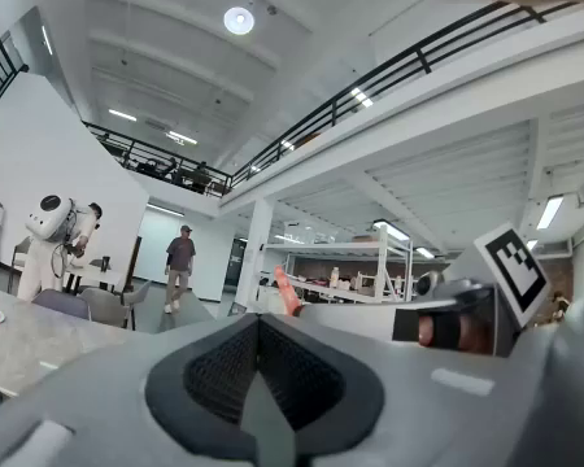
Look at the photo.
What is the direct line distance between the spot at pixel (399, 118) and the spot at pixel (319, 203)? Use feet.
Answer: 7.7 feet
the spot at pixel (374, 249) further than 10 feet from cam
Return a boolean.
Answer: false
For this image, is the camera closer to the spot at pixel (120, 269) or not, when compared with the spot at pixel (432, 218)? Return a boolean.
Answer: true
